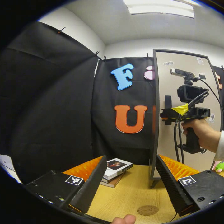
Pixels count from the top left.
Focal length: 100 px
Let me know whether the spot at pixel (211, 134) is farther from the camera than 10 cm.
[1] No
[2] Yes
[2] Yes
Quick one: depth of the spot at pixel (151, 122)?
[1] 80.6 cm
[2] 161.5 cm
[1] 80.6 cm
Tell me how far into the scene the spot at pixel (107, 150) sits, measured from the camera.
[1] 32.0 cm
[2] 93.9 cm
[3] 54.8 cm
[2] 93.9 cm
